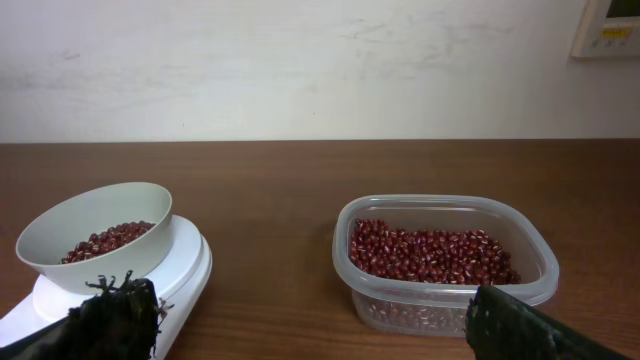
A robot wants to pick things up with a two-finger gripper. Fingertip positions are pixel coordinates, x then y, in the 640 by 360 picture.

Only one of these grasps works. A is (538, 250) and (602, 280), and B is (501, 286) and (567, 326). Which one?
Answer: B

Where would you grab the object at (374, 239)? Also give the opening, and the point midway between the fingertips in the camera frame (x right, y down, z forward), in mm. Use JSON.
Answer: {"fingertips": [[475, 292], [497, 346]], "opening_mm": 43, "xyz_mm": [118, 96, 225]}

